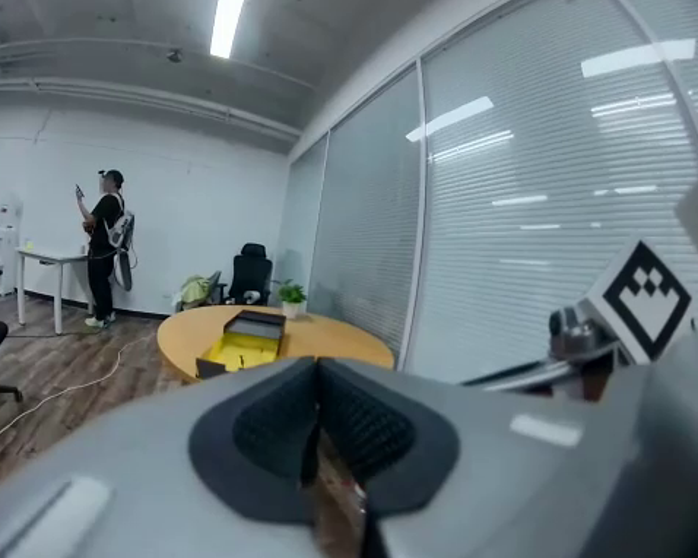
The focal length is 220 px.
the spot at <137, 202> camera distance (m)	1.88
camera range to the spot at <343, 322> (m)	1.49
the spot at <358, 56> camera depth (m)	1.46
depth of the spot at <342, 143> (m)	1.65
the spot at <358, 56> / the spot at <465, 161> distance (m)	1.72
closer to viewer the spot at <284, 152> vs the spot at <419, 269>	spot at <419, 269>
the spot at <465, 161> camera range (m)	0.85
